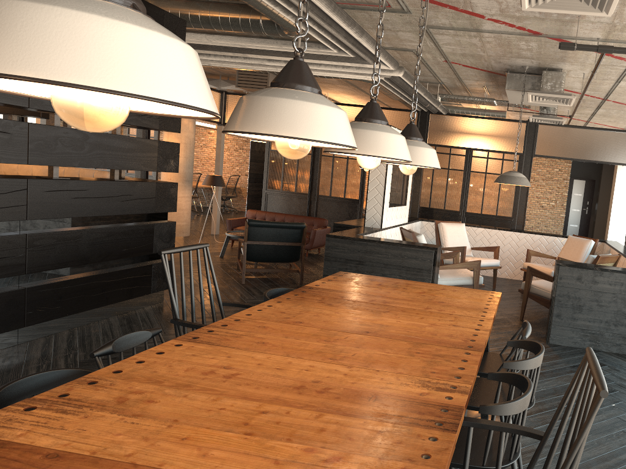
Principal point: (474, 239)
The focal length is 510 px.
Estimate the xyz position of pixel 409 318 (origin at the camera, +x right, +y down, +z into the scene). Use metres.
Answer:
(-0.32, 0.40, 2.57)

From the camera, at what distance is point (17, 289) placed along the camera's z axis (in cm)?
355

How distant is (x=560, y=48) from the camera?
14.4 ft

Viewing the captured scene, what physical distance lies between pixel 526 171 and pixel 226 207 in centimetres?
913

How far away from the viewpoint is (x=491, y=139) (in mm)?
9140

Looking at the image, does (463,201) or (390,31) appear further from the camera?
(463,201)

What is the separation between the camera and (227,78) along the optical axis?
1035cm

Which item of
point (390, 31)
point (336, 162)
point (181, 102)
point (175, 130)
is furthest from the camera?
point (336, 162)

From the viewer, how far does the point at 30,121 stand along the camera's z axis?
46.3 ft

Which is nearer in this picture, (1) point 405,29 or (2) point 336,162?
(1) point 405,29

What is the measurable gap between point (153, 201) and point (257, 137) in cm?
393

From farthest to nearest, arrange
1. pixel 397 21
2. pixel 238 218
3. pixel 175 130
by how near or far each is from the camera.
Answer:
pixel 238 218
pixel 397 21
pixel 175 130

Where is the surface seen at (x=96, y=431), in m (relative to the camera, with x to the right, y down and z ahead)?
(-0.93, 0.47, 1.25)

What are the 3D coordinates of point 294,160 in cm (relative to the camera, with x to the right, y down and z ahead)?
(-379, -166, 1070)

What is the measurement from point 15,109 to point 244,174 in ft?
33.6

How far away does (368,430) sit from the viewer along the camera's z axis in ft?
4.59

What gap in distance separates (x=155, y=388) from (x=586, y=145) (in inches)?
326

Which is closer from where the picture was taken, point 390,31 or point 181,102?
point 181,102

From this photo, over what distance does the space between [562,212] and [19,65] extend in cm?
1354

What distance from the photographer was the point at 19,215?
3.50 meters

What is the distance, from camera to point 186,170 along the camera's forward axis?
909 cm

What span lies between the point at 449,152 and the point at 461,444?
868 centimetres

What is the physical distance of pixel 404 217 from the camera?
24.5 ft
